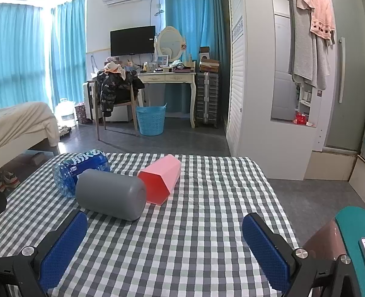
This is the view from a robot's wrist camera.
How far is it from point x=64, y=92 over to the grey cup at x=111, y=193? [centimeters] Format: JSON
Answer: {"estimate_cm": 373.5}
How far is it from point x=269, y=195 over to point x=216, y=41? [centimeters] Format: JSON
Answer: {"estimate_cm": 254.5}
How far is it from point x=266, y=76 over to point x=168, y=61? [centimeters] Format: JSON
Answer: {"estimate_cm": 175.4}
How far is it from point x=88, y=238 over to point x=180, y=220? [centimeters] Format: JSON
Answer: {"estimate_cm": 14.9}
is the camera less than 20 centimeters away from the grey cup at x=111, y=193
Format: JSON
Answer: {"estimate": false}
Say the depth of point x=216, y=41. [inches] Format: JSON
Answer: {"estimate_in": 90.3}
